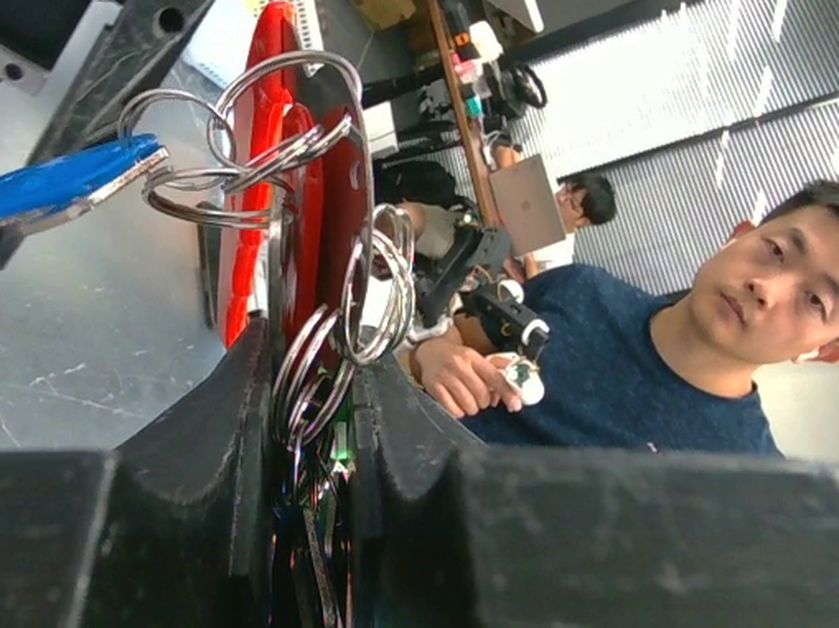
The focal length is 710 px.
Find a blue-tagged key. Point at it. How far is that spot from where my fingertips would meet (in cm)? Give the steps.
Where the fingertips would meet: pixel (307, 322), depth ≈ 14.9 cm
Blue-tagged key: pixel (55, 190), depth ≈ 17.0 cm
Ahead = object depth - fingertip depth = 17.0 - 14.9 = 2.1 cm
Right of the fingertips ≈ -6.1 cm
Down from the fingertips ≈ -2.9 cm
Total distance = √(ahead² + right² + down²) = √(2.1² + (-6.1)² + (-2.9)²) = 7.1 cm
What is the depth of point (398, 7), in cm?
492.0
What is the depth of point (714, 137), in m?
3.66
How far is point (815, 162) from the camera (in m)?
3.47
